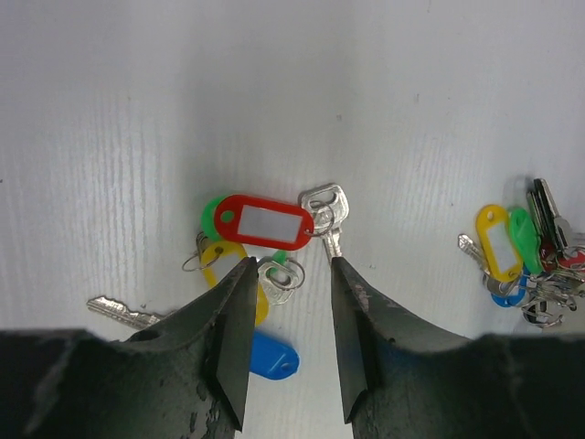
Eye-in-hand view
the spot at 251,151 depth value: 16.4 centimetres
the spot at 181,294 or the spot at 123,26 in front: The spot at 123,26
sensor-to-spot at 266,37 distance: 15.6 centimetres
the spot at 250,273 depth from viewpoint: 12.7 centimetres
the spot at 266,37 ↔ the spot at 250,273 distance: 10.3 centimetres
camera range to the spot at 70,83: 13.9 centimetres
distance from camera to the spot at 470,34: 18.1 centimetres
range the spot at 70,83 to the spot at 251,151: 7.6 centimetres
